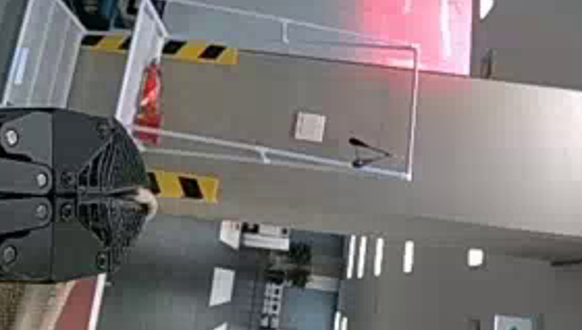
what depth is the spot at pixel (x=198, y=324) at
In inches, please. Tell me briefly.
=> The distance from the camera to the spot at pixel (x=198, y=324) is 223.3 inches.
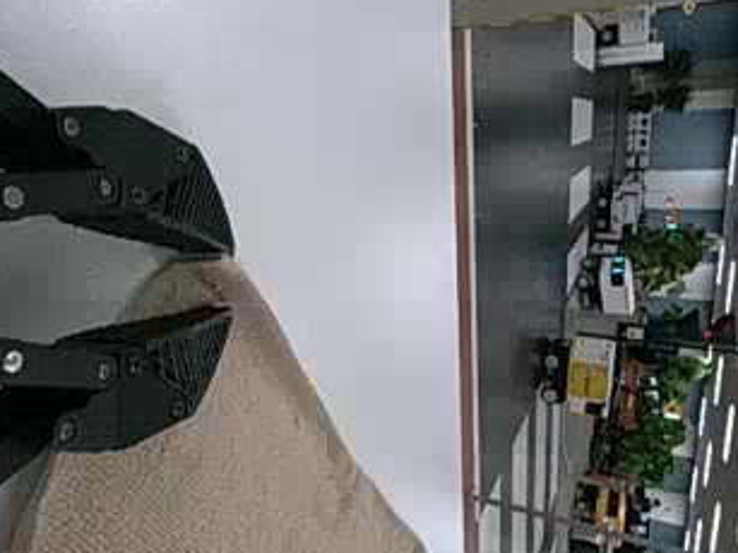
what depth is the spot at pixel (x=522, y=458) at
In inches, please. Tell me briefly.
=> The distance from the camera to the spot at pixel (x=522, y=458) is 185.4 inches.
